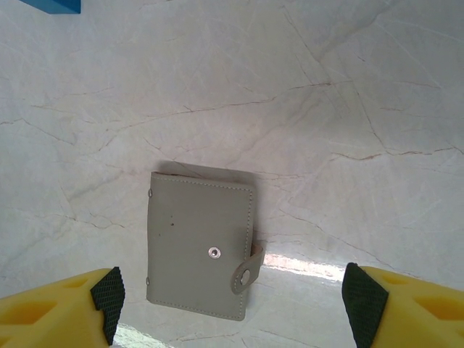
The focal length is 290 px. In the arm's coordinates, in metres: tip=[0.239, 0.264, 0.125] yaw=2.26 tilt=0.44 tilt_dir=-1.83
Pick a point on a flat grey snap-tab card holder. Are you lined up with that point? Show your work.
Flat grey snap-tab card holder: pixel (199, 242)
Where the gripper would land: (275, 207)
Offset right in the image ≈ -0.053 m
Offset up in the image ≈ -0.025 m
Image right, in the arm's axes = (cos(yaw), sin(yaw)) = (cos(2.26), sin(2.26)) = (-0.636, 0.772)
Image up, in the arm's axes = (-sin(yaw), cos(yaw)) = (-0.772, -0.636)
Move = offset right × image right + offset up × image up = -0.053 × (-0.636, 0.772) + (-0.025) × (-0.772, -0.636) = (0.053, -0.025) m
Goal = tip + move = (0.239, 0.264) + (0.053, -0.025) = (0.292, 0.239) m
Length of the move = √(0.053² + (-0.025)²) = 0.059 m
Lined up (within 0.02 m)? 0.059 ≥ 0.02, so no
